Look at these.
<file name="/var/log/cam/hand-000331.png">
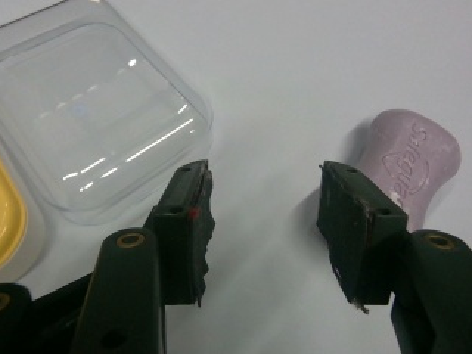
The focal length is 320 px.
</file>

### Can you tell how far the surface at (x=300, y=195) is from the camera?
Approximately 17.7 centimeters.

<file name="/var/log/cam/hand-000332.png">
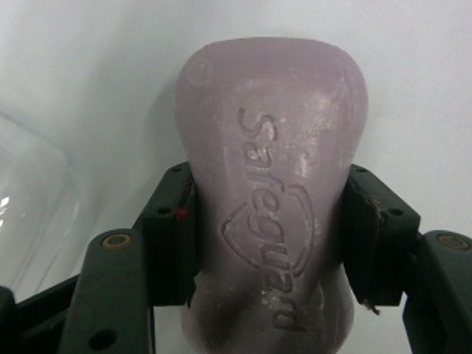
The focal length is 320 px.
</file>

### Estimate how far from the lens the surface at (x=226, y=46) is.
Maybe 7.8 centimeters.

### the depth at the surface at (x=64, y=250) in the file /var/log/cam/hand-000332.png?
Its depth is about 11.8 centimeters.

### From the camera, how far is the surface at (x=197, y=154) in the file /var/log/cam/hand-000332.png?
I'd estimate 8.0 centimeters.

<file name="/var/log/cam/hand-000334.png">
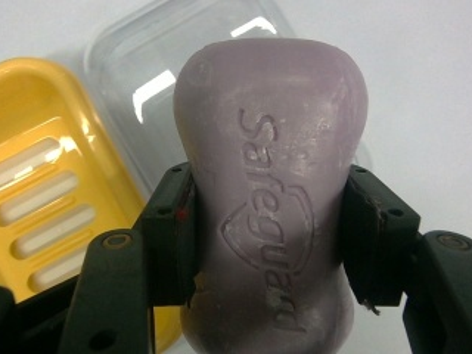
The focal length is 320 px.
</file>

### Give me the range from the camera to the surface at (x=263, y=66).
Its depth is about 7.4 centimeters.

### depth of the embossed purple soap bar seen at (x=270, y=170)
It's about 7.5 centimeters away.

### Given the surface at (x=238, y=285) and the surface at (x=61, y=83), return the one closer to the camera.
The surface at (x=238, y=285).

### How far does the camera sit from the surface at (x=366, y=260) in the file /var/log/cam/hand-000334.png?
7.5 centimeters, roughly.

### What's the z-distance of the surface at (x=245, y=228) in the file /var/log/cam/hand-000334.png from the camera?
It's 7.8 centimeters away.

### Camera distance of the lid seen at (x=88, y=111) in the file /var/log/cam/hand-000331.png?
It's 18.9 centimeters away.

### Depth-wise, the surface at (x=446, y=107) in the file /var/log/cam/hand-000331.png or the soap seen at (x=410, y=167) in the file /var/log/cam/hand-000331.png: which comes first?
It's the soap seen at (x=410, y=167) in the file /var/log/cam/hand-000331.png.

